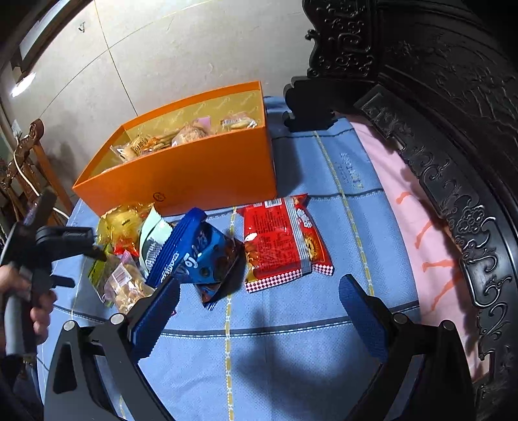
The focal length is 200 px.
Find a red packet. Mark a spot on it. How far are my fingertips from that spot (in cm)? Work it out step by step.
Where the fingertips would meet: pixel (262, 275), depth ≈ 12.9 cm
Red packet: pixel (285, 247), depth ≈ 20.1 cm
Ahead = object depth − fingertip depth = 20.1 − 12.9 = 7.2 cm
Right of the fingertips ≈ 2.4 cm
Down from the fingertips ≈ -0.8 cm
Straight-line distance = √(ahead² + right² + down²) = √(7.2² + 2.4² + (-0.8)²) = 7.6 cm
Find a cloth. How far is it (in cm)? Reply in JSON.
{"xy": [292, 357], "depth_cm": 15.7}
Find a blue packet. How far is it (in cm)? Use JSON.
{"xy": [198, 255], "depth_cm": 16.6}
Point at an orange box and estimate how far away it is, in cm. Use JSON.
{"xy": [222, 170], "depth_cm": 22.7}
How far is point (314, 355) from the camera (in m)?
0.15
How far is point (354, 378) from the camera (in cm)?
12.9
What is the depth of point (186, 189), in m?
0.25
